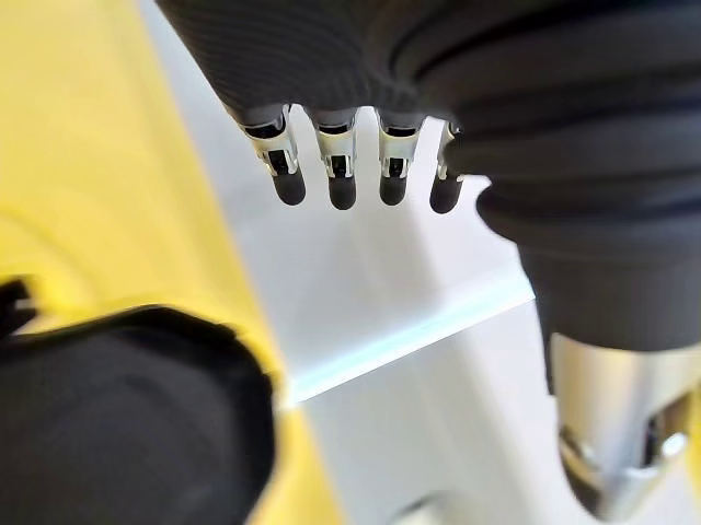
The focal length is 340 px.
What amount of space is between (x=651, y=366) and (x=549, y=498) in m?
0.668

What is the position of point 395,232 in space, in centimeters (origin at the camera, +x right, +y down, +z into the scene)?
(6.4, -8.4, 57.5)

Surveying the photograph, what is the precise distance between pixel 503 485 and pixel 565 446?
0.603 meters

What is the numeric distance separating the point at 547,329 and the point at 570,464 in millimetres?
37

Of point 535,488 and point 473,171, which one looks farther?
point 535,488

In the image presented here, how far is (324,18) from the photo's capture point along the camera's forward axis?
6.3 centimetres

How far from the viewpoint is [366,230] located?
576 mm

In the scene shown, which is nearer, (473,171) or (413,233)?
(473,171)

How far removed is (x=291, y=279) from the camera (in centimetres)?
57.2

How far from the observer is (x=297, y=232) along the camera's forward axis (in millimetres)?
578

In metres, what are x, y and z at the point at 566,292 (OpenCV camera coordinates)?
(0.039, 0.002, 0.064)

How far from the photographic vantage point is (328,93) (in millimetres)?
83

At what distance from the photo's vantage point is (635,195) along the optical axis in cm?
5.0

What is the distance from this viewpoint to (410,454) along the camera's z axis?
1.884 ft

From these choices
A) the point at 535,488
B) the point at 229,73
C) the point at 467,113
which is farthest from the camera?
the point at 535,488

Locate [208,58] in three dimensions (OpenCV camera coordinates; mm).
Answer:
(-33, -50, 77)

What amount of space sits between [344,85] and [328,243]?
499 millimetres

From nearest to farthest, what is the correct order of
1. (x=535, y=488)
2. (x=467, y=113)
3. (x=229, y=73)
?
(x=467, y=113), (x=229, y=73), (x=535, y=488)

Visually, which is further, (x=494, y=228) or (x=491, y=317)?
(x=491, y=317)

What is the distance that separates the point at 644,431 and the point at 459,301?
50.9 cm

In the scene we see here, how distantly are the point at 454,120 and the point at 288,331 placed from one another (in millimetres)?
533

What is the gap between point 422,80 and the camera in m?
0.061

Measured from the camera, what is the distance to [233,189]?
58.5cm
